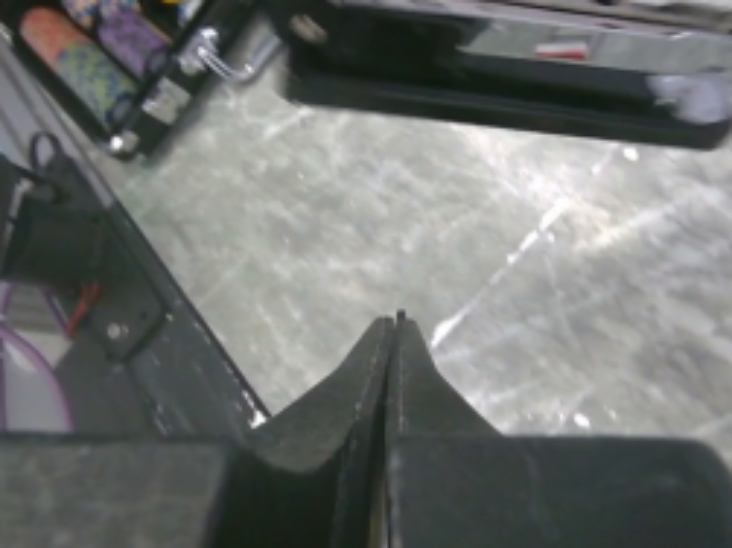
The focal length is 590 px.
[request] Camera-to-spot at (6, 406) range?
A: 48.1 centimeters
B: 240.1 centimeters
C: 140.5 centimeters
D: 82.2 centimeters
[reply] A
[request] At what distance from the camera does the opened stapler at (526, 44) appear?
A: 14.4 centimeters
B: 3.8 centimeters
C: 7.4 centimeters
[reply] A
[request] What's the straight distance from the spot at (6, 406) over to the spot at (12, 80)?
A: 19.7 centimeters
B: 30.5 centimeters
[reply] B
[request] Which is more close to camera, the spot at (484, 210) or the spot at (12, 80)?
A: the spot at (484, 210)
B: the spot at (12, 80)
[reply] A
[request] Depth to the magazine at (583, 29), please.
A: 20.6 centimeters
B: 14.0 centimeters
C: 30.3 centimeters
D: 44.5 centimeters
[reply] B
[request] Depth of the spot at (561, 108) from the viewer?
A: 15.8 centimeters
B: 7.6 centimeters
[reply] A
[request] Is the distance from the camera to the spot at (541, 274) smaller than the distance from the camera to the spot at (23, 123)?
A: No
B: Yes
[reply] B
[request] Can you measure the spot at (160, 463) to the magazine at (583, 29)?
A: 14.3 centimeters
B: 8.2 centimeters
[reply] A
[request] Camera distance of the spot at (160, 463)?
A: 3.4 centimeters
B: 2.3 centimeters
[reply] A
